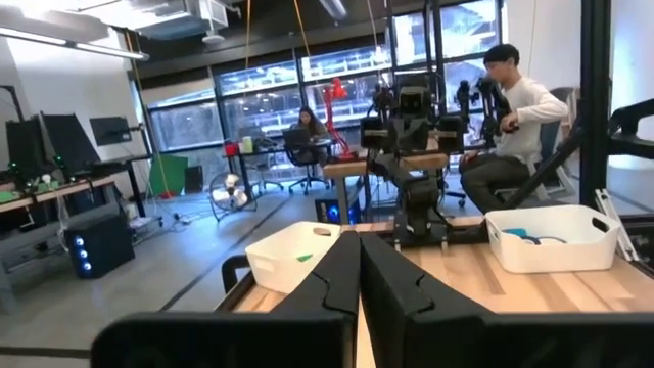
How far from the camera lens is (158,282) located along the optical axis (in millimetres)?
2786

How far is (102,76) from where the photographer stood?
463.9cm

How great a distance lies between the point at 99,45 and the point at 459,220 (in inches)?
207.20

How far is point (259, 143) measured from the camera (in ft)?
14.35

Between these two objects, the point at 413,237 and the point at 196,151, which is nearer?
the point at 413,237

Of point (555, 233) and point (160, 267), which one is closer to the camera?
point (555, 233)

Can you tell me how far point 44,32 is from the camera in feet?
12.45

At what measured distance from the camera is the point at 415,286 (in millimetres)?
68

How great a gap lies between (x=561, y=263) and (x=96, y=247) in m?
3.60

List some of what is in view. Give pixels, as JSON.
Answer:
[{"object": "person", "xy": [516, 112]}]

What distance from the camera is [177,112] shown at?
5.21 metres

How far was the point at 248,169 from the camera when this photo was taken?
482.9 cm

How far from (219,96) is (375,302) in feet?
17.72

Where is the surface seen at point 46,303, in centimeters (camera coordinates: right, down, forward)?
(-230.7, 94.6, 267.2)

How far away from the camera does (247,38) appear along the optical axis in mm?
4772

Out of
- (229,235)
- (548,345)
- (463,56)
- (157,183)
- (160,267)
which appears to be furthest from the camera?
(157,183)

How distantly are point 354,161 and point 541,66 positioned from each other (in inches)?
109.00

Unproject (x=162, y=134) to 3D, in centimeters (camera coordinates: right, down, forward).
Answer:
(-269.0, -85.2, 533.1)
